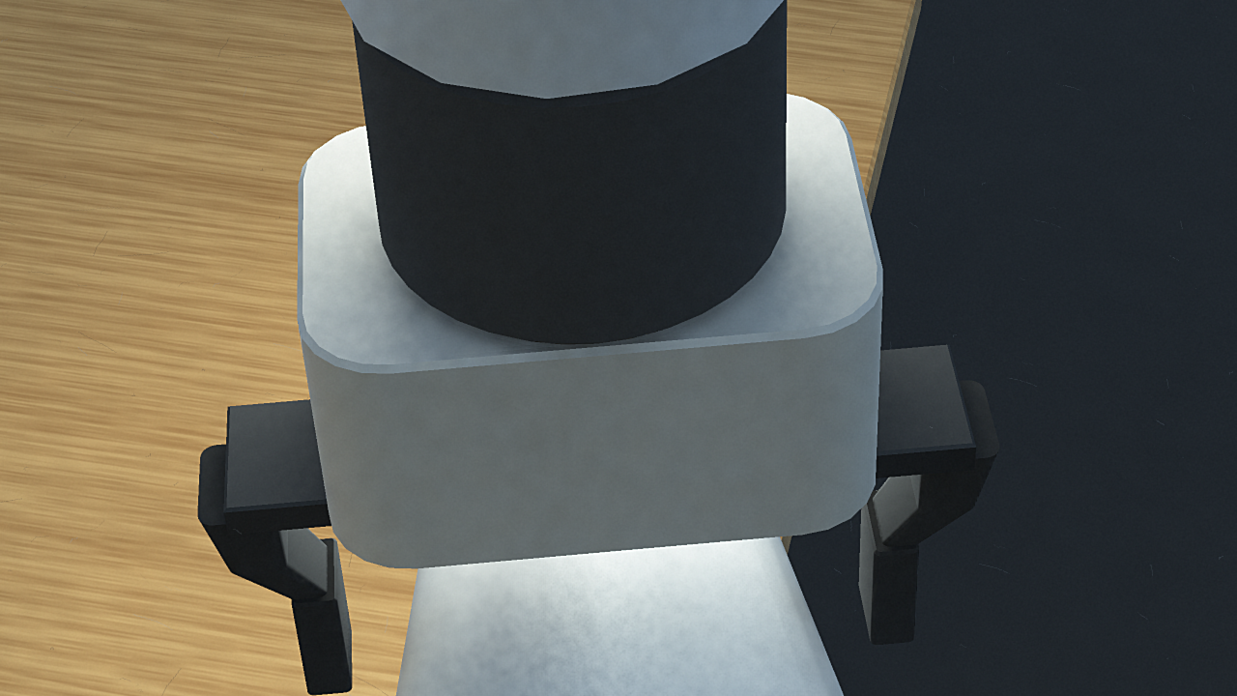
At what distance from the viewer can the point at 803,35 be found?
127.8 cm

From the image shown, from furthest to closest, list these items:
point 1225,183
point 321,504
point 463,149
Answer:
point 1225,183
point 321,504
point 463,149

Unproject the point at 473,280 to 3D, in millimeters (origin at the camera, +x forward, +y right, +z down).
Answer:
(362, -20, -9)

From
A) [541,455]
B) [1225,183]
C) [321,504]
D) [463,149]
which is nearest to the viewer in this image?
[463,149]

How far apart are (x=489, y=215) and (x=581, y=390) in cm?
3.4

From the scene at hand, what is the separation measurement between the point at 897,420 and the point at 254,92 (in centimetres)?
85.8

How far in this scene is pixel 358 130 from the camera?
0.407 m

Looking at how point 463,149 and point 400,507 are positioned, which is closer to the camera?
point 463,149

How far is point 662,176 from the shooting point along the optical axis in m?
0.349

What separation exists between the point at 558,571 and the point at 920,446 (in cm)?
6.4

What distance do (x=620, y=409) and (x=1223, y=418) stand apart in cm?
204.1

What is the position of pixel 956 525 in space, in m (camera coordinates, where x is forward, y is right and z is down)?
(2.232, 0.284, 0.149)

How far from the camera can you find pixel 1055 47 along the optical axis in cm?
282.8

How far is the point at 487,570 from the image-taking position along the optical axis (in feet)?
1.445

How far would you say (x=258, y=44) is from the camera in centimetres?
126.9

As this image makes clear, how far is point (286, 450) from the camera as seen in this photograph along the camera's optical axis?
416 mm

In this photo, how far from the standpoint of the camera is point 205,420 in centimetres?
104.9

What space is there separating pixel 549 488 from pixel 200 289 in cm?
75.1

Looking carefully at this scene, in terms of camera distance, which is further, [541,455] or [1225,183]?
[1225,183]

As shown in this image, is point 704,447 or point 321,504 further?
point 321,504

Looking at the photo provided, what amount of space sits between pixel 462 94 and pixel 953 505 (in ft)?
0.416

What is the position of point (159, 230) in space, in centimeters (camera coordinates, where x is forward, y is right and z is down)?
(115.0, -19.9, -5.1)

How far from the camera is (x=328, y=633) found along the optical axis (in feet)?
1.425
